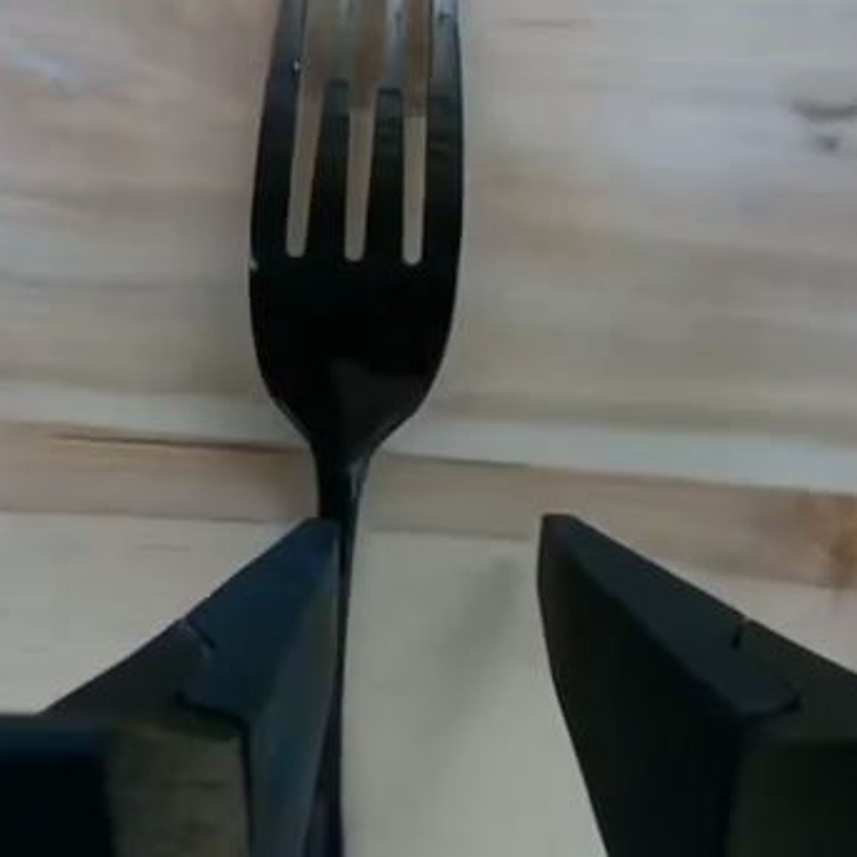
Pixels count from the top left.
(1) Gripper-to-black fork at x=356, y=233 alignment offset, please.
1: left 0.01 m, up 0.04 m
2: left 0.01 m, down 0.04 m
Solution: 1: left 0.01 m, up 0.04 m
